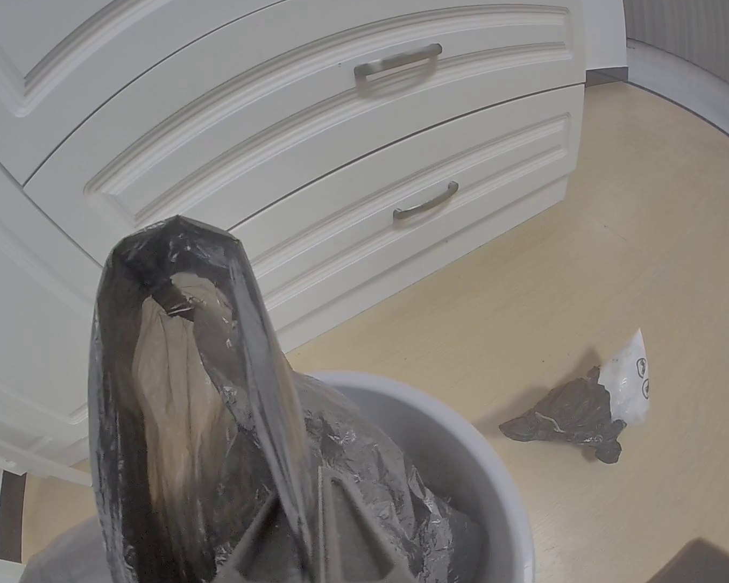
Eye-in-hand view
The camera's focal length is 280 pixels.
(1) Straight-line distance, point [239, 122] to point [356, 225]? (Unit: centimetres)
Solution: about 19.1 centimetres
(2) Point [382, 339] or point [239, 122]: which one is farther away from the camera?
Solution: point [382, 339]
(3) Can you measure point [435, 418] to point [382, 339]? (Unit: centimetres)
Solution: about 32.0 centimetres
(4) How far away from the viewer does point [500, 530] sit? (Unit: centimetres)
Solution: about 10.8 centimetres
